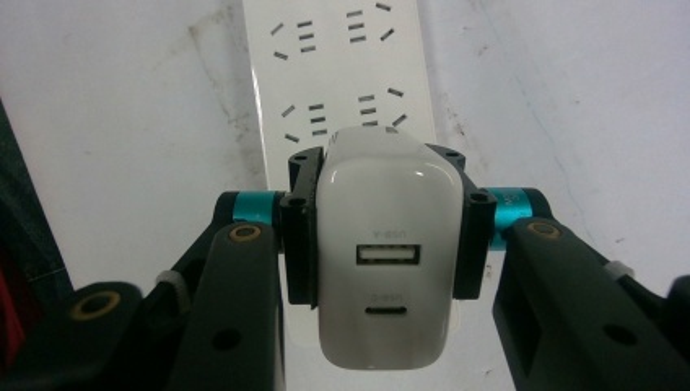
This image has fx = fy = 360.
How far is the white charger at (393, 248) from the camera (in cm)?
8.4
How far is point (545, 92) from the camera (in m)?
0.19
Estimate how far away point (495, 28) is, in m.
0.19
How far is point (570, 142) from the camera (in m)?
0.19
